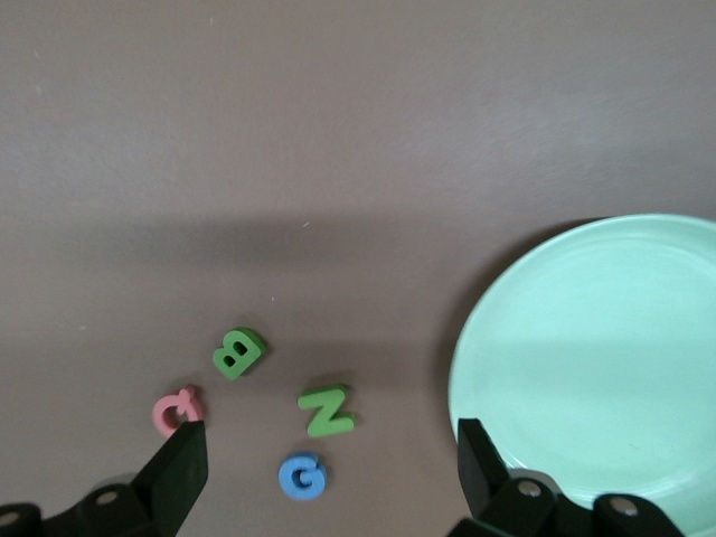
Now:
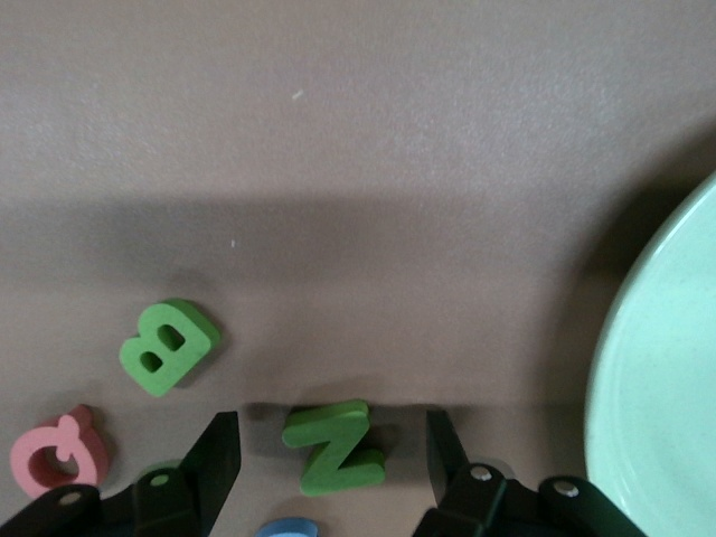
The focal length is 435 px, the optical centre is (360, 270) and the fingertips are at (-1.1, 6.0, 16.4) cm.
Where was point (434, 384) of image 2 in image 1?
[381, 374]
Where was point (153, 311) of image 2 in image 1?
[231, 334]
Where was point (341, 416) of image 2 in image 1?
[329, 391]
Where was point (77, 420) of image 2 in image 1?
[188, 392]
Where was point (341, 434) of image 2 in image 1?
[329, 402]
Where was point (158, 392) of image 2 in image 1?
[232, 377]
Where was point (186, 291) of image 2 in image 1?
[247, 323]
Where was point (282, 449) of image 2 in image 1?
[298, 410]
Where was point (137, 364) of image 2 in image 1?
[221, 362]
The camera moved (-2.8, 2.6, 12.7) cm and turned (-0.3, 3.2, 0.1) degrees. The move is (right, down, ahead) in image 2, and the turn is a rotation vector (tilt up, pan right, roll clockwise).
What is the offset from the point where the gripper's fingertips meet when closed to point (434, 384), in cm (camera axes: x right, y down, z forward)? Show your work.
In image 1: (381, 374)
Lens distortion: small
Without the rotation = (381, 374) rotated by (0.3, -3.2, -0.1) degrees = (357, 371)
Parallax in x = 357 - 434 = -77 px
Pixels from centre = 357 - 360 = -3 px
Depth = (focal length * move right - pixels from centre * move ahead) / parallax = (435 * (-2.8) - (-3) * 12.7) / (-77) = (-1218 - (-38.1)) / (-77) = -1179.9 / (-77) = 15.3 cm
Right of the camera = (x - centre x) * depth / focal length = (434 - 360) * 15.3 / 435 = 2.6 cm
Down from the camera = (y - centre y) * depth / focal length = (384 - 270) * 15.3 / 435 = 4.0 cm
From the fingertips = (right, down, depth) - fingertips = (2.6, 4.0, 15.3) - (-1.1, 6.0, 16.4) = (3.7, -2.0, -1.1) cm
If I closed now, would that point be between the fingertips? no
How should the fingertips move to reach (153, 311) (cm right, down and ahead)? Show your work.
In image 1: (231, 334)
Lens distortion: small
Without the rotation = (231, 334) rotated by (0.3, -3.2, -0.1) degrees = (204, 333)
Parallax in x = 204 - 153 = 51 px
Pixels from centre = 204 - 360 = -156 px
Depth = (focal length * move right - pixels from centre * move ahead) / parallax = (435 * (-2.8) - (-156) * 12.7) / 51 = (-1218 - (-1981.2)) / 51 = 763.2 / 51 = 15.0 cm
Right of the camera = (x - centre x) * depth / focal length = (153 - 360) * 15.0 / 435 = -7.1 cm
Down from the camera = (y - centre y) * depth / focal length = (311 - 270) * 15.0 / 435 = 1.4 cm
From the fingertips = (right, down, depth) - fingertips = (-7.1, 1.4, 15.0) - (-1.1, 6.0, 16.4) = (-6.0, -4.6, -1.4) cm
If I closed now, would that point be between the fingertips? no
